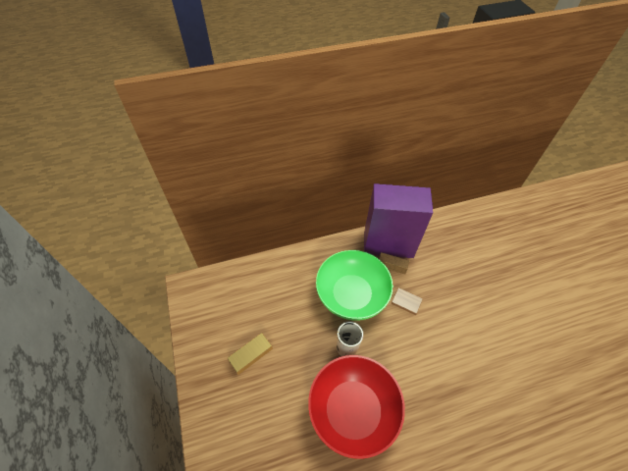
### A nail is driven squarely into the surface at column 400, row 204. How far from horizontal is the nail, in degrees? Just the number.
89

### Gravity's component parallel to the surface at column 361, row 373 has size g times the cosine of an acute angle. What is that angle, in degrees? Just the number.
44

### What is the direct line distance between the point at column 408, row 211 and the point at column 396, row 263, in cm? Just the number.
13.7

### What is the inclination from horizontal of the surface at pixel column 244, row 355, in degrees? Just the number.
0

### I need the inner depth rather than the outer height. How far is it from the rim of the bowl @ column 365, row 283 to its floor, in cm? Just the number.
4.0

